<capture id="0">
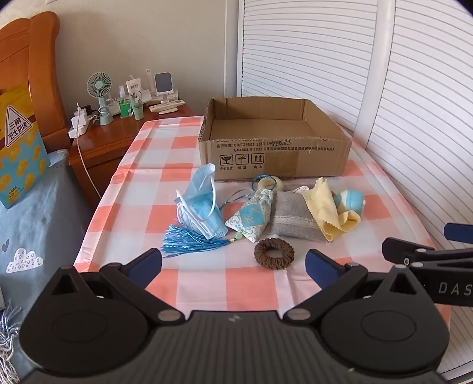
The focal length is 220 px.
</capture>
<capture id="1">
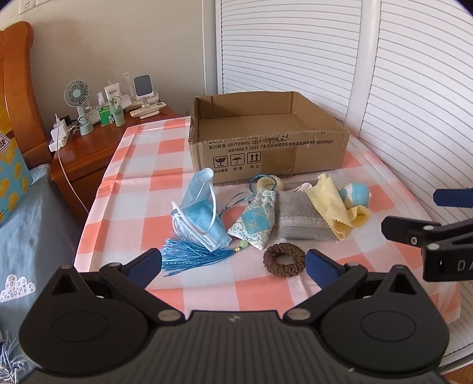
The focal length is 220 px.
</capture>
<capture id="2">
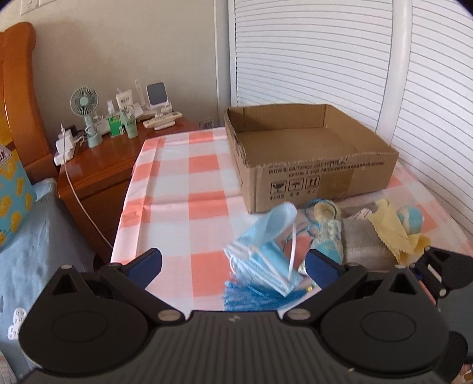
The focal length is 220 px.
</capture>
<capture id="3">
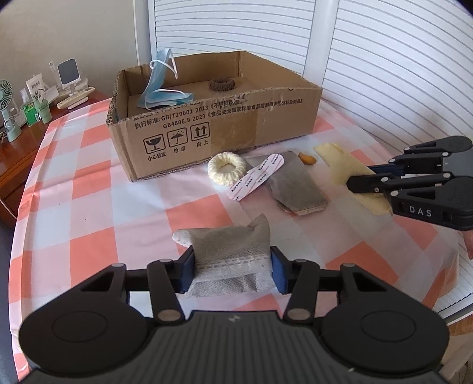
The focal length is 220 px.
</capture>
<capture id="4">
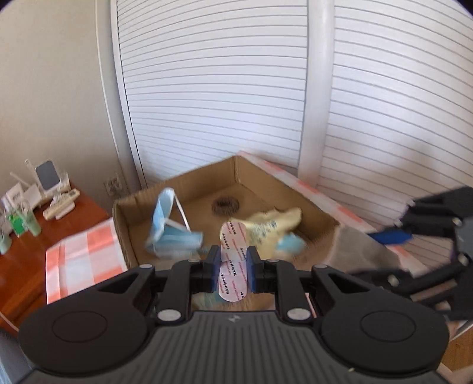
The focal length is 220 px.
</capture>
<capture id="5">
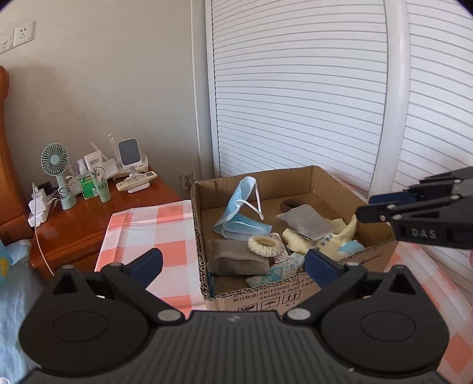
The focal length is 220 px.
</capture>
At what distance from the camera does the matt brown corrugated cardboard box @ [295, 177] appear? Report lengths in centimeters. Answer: 43.1 cm
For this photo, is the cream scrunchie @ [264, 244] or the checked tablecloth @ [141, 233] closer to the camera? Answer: the cream scrunchie
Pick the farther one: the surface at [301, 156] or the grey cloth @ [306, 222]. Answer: the surface at [301, 156]
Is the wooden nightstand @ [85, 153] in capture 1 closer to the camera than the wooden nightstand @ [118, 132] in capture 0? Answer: yes
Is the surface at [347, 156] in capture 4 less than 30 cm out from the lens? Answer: no
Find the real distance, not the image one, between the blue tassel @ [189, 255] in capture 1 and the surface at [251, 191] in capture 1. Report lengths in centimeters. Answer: 13.7 cm
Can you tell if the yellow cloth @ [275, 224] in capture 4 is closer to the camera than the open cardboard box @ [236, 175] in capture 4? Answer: yes
